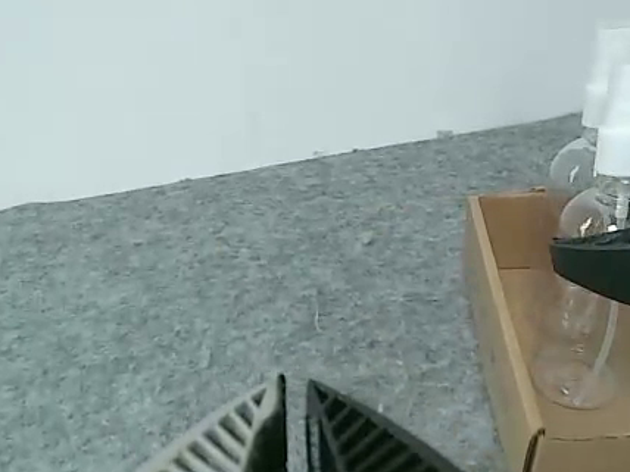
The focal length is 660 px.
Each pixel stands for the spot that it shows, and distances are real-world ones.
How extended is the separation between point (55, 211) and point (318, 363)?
21.4 cm

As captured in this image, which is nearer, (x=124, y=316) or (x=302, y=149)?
(x=124, y=316)

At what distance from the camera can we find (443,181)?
0.403m

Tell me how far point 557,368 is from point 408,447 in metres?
0.203

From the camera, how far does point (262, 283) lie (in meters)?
0.343

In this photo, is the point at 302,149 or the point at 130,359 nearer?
the point at 130,359

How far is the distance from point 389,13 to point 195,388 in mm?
269

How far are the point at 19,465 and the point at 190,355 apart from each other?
0.080m

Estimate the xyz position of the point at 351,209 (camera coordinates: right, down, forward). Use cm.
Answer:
(2.1, -1.5, 38.9)

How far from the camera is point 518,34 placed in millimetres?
452

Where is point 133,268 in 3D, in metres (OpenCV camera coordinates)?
(-0.097, 0.018, 0.363)

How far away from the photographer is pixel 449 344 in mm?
294

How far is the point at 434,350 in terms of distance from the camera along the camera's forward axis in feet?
0.957

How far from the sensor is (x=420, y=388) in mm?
275

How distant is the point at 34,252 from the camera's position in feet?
1.265

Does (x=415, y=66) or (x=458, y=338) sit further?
(x=415, y=66)

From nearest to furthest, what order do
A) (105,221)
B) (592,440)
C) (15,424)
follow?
(592,440), (15,424), (105,221)

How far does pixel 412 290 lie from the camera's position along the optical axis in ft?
1.070

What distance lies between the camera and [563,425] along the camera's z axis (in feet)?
0.856

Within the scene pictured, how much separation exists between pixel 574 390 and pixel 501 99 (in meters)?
0.254

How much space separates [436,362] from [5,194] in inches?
11.98

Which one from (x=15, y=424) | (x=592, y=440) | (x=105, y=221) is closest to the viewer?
(x=592, y=440)

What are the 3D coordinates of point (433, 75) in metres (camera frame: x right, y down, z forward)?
(0.080, -0.108, 0.452)
